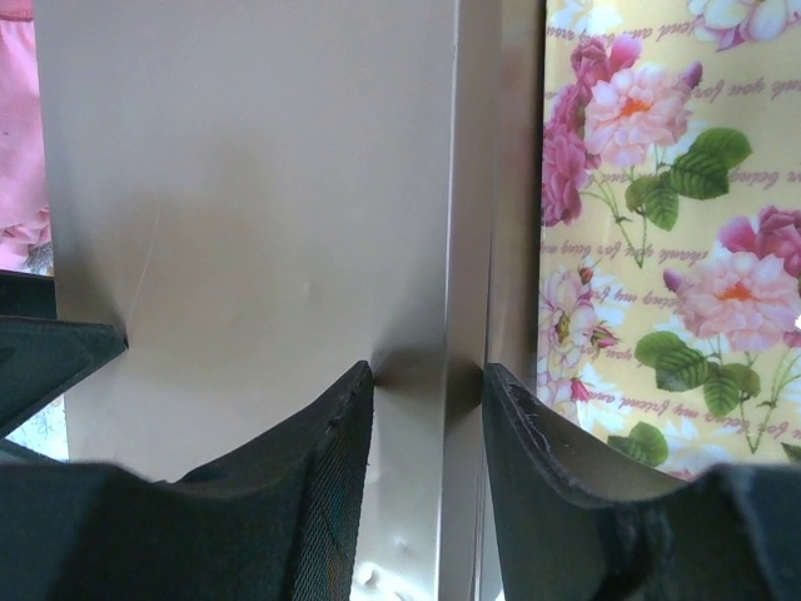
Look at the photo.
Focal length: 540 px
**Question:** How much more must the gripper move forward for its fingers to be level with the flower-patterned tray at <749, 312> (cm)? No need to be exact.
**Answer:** The flower-patterned tray at <749, 312> is 2 centimeters ahead.

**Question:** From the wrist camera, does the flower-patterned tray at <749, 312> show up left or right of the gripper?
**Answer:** The flower-patterned tray at <749, 312>? right.

